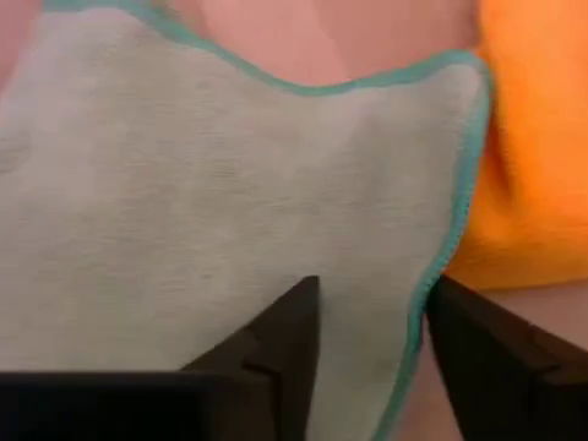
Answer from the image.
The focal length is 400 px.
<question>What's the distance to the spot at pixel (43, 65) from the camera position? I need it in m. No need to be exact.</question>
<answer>It's roughly 0.15m from the lens.</answer>
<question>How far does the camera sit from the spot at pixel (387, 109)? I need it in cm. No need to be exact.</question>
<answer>12cm, roughly.</answer>
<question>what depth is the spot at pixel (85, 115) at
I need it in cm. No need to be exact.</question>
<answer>14cm.</answer>
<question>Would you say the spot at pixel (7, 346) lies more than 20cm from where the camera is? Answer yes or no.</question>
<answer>no</answer>
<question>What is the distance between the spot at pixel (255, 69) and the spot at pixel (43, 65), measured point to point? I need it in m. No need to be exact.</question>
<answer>Roughly 0.08m.</answer>
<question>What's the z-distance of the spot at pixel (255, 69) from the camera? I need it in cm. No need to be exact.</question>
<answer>Approximately 15cm.</answer>
